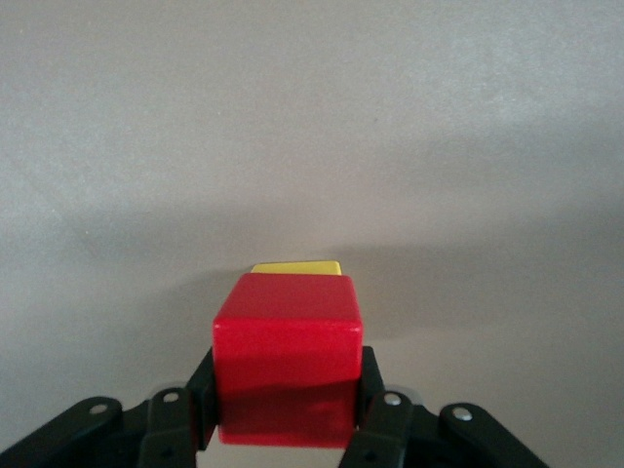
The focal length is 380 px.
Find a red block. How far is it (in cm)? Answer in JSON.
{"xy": [287, 356], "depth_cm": 12.6}
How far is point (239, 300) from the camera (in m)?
0.138
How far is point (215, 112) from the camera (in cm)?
20.8
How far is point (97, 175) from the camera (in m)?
0.216
